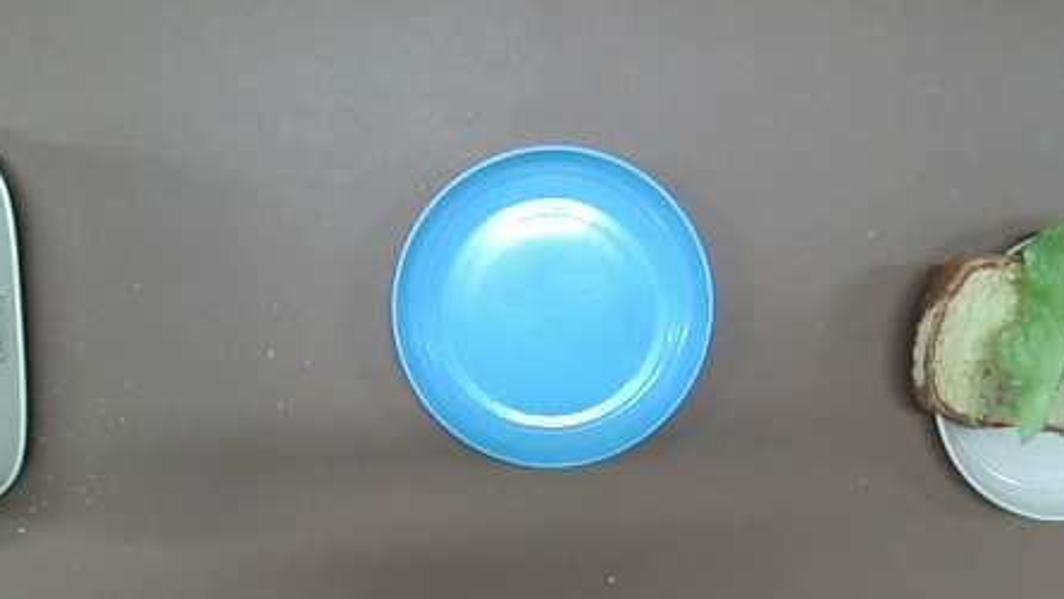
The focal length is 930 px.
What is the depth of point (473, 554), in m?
0.620
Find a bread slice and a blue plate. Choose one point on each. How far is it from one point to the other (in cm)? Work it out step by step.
Bread slice: at (962, 385), depth ≈ 57.5 cm
Blue plate: at (554, 301), depth ≈ 58.8 cm
Gap in the image plane ≈ 26.0 cm
Depth gap = 58.8 - 57.5 = 1.3 cm
Distance = √(gap in the image plane² + depth gap²) = √(26.0² + 1.3²) = 26.0 cm
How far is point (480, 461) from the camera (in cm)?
61.0
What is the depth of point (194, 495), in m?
0.599
